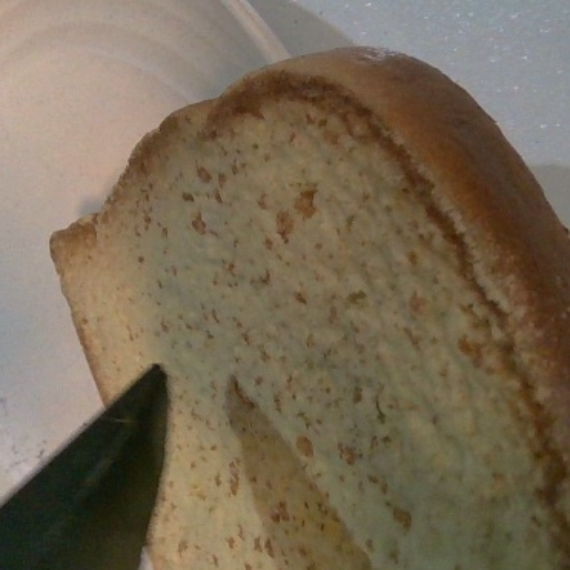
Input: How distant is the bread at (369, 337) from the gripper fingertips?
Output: approximately 2.6 cm
